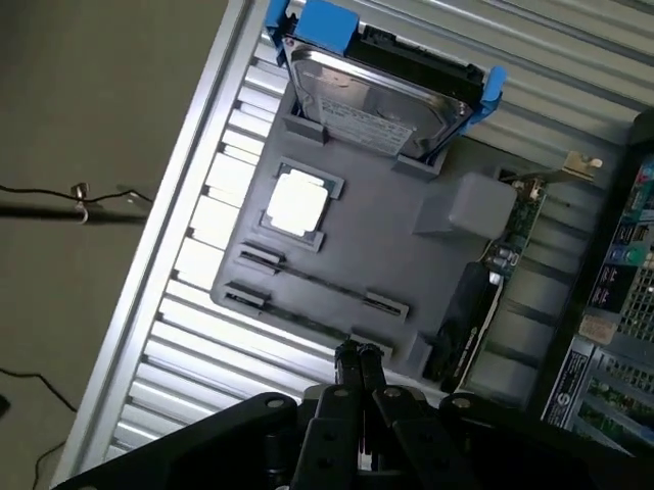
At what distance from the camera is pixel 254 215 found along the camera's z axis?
342 mm

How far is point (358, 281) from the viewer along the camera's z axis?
1.117 feet

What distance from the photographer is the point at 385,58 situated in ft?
0.630

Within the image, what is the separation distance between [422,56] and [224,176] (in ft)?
0.693

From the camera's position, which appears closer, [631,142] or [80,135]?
[631,142]

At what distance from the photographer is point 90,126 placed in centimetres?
120.3

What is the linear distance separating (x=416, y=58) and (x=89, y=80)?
4.387 feet

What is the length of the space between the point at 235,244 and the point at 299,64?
0.176 meters

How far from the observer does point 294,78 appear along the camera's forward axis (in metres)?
0.235

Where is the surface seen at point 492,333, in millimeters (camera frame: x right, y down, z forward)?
(143, 72, 346)

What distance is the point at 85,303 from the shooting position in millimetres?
1220

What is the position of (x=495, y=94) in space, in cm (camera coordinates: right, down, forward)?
(7.6, -7.0, 17.9)

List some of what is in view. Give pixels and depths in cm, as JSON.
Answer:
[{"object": "processor", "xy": [298, 201], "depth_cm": 32.9}, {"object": "ram", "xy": [318, 281], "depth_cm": 33.9}, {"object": "grey tray", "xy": [409, 268], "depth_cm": 33.8}]

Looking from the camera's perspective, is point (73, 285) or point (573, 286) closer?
point (573, 286)

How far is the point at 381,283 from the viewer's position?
0.339 metres

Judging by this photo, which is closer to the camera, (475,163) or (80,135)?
(475,163)

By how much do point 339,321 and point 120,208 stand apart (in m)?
0.459

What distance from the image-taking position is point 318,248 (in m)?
0.333
